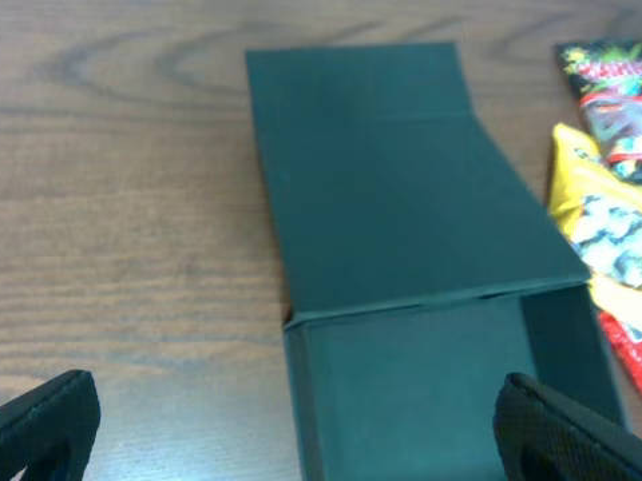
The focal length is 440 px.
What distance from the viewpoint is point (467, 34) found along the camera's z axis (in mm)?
427

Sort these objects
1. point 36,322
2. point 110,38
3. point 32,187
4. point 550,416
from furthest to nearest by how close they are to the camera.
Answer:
point 110,38 > point 32,187 > point 36,322 > point 550,416

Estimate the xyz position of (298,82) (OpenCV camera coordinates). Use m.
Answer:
(-0.020, -0.139, 0.380)

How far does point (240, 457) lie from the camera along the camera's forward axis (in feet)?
0.994

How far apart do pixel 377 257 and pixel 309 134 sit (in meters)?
0.134

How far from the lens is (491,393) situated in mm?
345

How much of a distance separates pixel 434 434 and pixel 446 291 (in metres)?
0.127

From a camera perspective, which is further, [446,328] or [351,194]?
[446,328]

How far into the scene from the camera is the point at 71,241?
31.5 centimetres

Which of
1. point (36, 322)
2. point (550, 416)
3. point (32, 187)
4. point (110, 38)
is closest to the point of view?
point (550, 416)

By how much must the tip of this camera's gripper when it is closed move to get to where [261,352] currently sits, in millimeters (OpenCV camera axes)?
(-38, 50, 228)

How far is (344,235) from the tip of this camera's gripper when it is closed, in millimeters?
204

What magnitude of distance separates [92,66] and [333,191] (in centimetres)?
23.0

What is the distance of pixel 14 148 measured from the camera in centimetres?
32.3

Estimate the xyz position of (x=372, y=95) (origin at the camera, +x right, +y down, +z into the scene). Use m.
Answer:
(0.045, -0.129, 0.390)

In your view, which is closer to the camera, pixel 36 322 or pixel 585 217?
pixel 36 322

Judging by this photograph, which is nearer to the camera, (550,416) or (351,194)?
(550,416)

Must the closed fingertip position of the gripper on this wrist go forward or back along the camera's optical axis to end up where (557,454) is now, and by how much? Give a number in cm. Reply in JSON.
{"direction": "back", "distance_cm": 1.8}

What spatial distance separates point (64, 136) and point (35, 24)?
0.355ft

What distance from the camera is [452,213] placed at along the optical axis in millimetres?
318

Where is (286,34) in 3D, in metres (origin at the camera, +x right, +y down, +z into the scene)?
(-0.031, -0.187, 0.391)

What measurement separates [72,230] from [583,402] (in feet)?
1.274

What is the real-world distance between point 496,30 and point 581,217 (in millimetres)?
205

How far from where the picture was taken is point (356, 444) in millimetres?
318

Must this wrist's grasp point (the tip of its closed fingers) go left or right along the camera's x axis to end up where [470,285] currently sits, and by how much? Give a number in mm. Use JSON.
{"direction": "right", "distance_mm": 100}

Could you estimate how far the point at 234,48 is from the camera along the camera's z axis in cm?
37.8

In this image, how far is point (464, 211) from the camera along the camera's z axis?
0.319 meters
